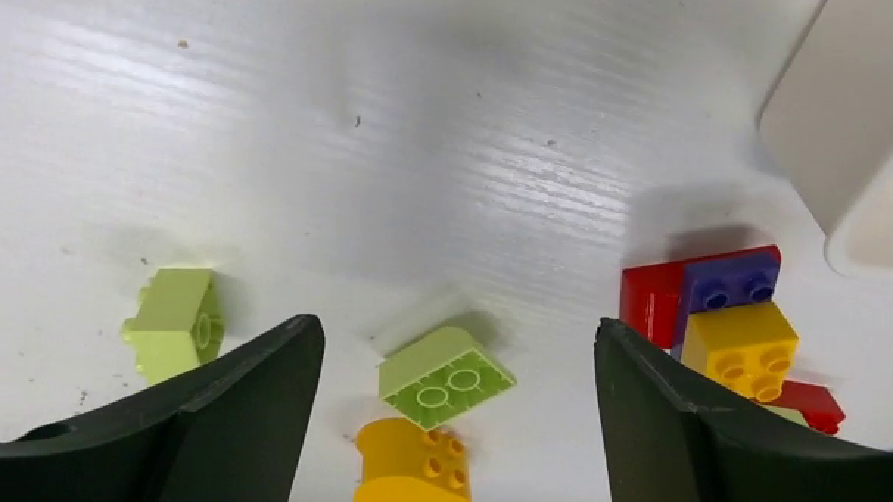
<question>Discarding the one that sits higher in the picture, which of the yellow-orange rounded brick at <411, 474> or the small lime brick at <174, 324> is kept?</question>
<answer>the yellow-orange rounded brick</answer>
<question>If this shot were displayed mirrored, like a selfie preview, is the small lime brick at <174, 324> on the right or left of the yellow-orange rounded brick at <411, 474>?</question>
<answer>right</answer>
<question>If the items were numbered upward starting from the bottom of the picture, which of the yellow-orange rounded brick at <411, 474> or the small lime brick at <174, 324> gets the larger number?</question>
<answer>the small lime brick</answer>
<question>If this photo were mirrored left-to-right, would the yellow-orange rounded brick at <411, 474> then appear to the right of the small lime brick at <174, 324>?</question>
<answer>no</answer>
